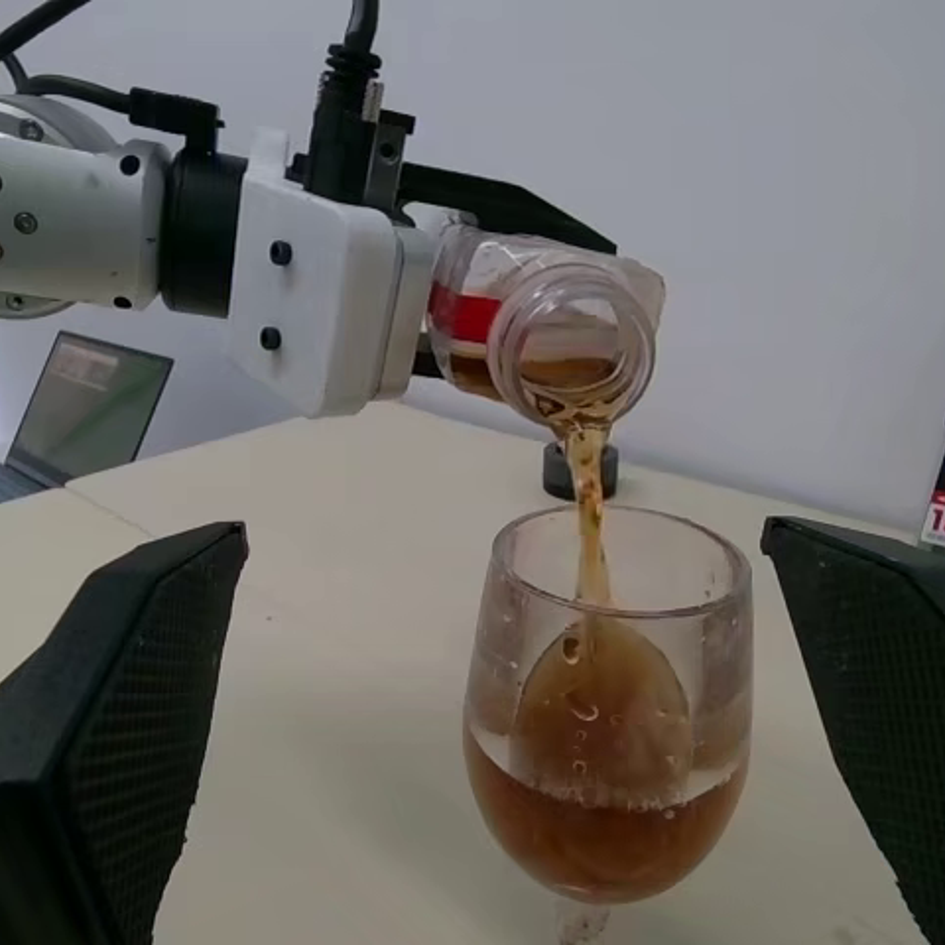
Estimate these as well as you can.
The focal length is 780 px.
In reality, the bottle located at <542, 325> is 38 millimeters wide.
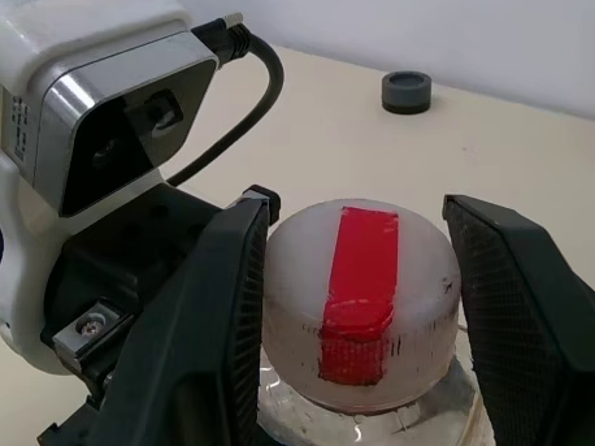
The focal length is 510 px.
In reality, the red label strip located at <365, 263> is 10 millimeters wide.
